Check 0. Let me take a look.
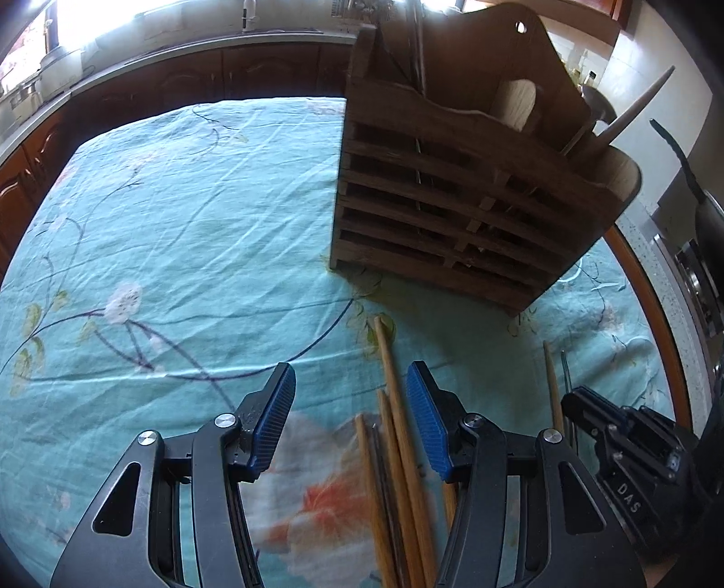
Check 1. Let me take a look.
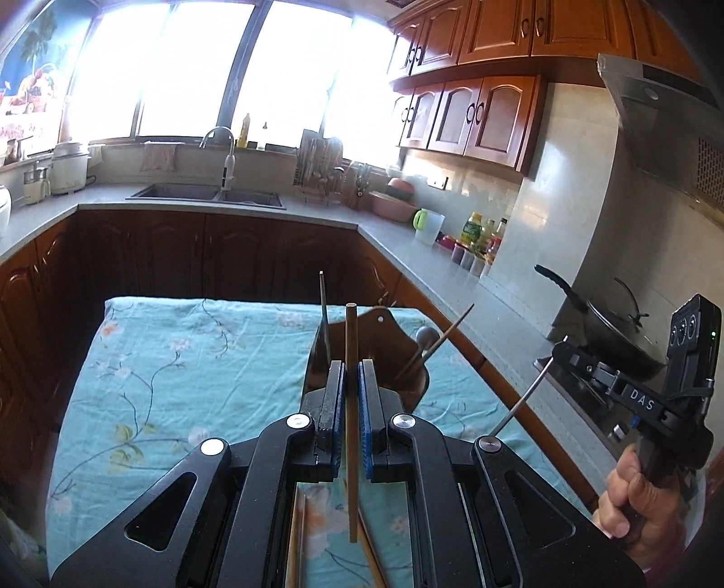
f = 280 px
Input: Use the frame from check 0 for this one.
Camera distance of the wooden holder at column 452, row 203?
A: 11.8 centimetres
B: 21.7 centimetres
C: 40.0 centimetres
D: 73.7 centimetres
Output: A
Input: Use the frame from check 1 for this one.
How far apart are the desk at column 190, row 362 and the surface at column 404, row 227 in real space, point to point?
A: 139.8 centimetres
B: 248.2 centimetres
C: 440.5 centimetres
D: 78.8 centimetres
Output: A
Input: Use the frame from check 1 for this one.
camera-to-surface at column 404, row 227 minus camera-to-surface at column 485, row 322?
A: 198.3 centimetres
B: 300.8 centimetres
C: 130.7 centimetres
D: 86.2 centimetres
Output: D
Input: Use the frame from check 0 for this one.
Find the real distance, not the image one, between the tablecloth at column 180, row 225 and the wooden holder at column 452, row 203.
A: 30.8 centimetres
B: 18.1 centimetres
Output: B
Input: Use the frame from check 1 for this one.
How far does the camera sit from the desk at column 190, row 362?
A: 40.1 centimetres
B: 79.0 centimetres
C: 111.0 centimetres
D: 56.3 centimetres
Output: A
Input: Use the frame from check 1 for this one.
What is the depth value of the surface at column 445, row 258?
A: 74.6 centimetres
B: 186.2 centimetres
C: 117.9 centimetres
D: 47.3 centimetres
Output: C
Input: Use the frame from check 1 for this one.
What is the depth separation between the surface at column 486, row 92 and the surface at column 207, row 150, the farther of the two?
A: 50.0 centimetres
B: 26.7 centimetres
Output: A
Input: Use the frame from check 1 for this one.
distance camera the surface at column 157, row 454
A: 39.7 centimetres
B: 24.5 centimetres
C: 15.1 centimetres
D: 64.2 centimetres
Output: B
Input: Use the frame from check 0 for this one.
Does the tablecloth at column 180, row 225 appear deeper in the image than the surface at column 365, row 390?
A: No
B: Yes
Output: B
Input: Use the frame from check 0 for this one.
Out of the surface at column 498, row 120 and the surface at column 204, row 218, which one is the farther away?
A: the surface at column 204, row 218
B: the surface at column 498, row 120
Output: A
